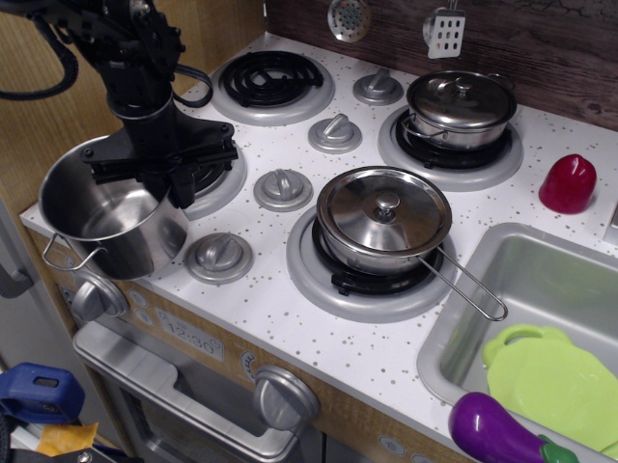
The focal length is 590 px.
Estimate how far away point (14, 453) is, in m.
0.26
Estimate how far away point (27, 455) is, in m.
0.26
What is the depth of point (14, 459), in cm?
25.8
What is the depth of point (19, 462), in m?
0.26
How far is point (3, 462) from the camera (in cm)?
25.7
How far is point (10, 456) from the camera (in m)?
0.26
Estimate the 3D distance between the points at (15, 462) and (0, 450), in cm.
1.0
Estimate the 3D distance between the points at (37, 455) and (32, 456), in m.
0.002
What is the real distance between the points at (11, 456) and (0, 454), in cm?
0.5
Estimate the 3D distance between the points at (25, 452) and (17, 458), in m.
0.004
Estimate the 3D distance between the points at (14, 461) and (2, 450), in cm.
0.8
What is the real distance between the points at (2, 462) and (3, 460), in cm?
0.1
